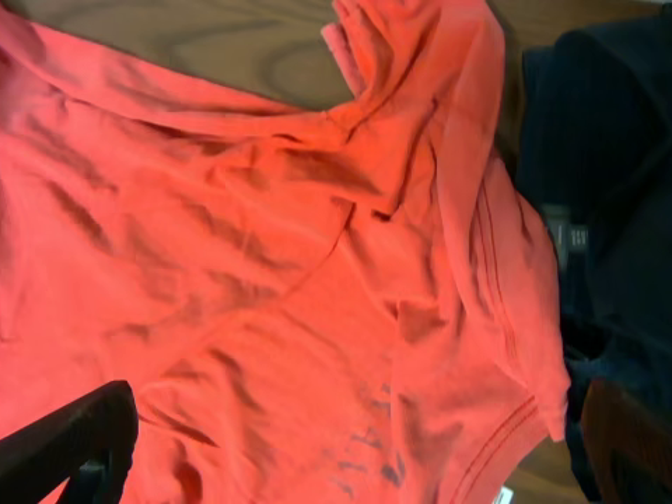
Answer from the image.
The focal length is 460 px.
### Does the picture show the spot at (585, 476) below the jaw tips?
Yes.

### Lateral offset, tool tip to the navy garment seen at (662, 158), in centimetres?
15.9 centimetres right, approximately.

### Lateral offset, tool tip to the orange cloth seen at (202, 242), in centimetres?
11.6 centimetres left, approximately.

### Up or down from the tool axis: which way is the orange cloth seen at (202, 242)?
You'd move down.

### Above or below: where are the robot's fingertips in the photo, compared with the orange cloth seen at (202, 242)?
In the photo, the robot's fingertips are below the orange cloth seen at (202, 242).

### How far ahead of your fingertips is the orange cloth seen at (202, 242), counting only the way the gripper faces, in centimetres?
Close to 23.8 centimetres.

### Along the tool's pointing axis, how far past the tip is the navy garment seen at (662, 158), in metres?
Estimated 0.162 metres.

